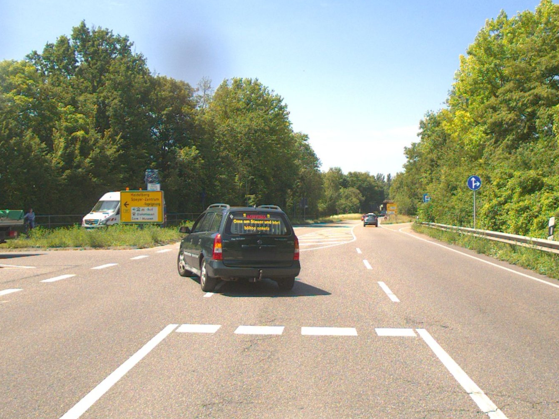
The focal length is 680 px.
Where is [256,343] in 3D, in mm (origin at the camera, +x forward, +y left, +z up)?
(7589, 254, -1428)

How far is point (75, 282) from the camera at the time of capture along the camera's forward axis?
13.4 metres

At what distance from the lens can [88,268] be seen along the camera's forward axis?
16682 millimetres

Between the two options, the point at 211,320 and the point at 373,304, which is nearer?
the point at 211,320

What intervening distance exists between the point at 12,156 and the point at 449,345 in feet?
127

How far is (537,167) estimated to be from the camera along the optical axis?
97.8ft

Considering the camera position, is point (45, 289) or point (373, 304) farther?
point (45, 289)

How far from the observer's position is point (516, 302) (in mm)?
10801

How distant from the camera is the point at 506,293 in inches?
474

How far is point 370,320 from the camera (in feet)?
29.9

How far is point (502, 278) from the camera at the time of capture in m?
14.7

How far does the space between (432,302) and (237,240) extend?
3.32 metres

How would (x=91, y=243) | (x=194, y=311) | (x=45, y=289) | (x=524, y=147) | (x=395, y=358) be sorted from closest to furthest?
(x=395, y=358) → (x=194, y=311) → (x=45, y=289) → (x=91, y=243) → (x=524, y=147)

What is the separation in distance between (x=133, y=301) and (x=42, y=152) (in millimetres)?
38629

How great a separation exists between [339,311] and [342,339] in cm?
202

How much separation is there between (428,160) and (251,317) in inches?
2015

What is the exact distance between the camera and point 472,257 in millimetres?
20629

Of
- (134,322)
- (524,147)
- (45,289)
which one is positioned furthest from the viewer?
(524,147)

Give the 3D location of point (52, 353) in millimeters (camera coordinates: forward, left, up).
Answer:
(7014, 2307, -1392)

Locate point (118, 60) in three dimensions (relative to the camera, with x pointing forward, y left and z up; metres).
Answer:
(51.66, 12.11, 10.72)

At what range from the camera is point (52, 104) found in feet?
156

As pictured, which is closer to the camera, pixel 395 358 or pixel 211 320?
pixel 395 358

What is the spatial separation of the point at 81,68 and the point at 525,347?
52.5 m
